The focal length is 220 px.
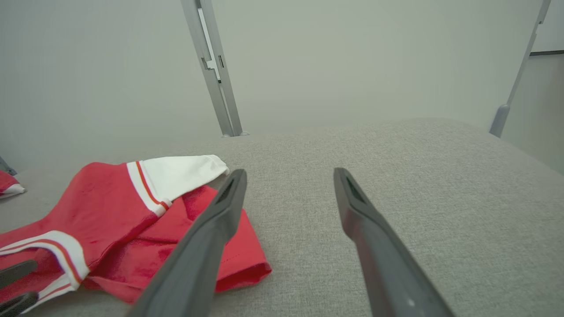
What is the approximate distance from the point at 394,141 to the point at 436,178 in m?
0.105

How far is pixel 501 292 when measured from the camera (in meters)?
0.156

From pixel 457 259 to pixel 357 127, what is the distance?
29.3 centimetres

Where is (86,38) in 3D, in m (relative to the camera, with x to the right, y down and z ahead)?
(-0.595, -0.366, 0.633)

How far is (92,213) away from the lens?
21.1cm

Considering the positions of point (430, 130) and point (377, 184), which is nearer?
point (377, 184)

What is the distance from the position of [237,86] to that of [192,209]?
566mm

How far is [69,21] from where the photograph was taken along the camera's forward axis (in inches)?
23.97

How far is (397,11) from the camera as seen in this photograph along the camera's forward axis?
1.959ft

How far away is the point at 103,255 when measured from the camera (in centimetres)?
18.1

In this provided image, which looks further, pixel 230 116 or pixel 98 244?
pixel 230 116

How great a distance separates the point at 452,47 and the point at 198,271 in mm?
876

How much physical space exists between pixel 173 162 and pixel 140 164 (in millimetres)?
37

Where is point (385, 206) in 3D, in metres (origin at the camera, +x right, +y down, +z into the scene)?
(0.115, 0.054, 0.241)

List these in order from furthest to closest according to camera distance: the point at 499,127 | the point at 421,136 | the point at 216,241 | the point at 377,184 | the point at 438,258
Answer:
the point at 499,127 > the point at 421,136 > the point at 377,184 > the point at 438,258 > the point at 216,241

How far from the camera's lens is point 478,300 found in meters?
0.155

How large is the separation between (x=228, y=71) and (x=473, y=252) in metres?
0.702

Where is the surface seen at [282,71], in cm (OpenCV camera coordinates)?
(0.2, -27.4, 68.3)

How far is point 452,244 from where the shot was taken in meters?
0.195

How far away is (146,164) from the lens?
26.6 cm

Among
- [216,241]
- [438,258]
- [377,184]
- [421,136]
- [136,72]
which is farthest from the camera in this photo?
[136,72]

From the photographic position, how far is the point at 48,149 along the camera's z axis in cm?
83.5

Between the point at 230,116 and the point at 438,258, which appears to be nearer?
the point at 438,258
